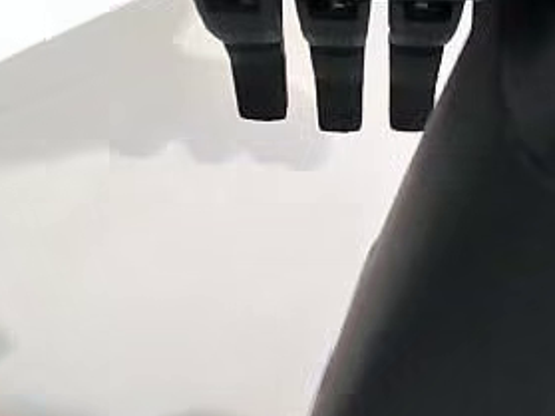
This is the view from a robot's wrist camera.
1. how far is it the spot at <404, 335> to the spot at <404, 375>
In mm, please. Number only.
8
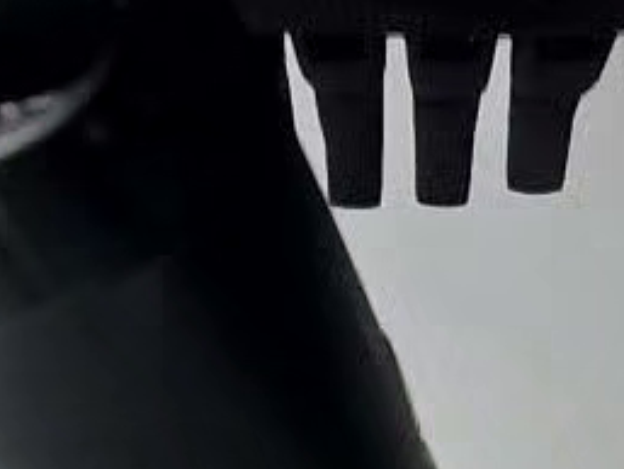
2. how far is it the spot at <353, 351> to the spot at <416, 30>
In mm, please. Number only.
38
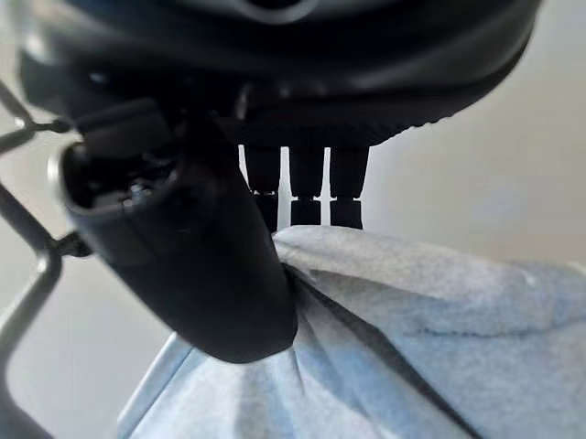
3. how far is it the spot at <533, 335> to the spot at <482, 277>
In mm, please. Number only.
25
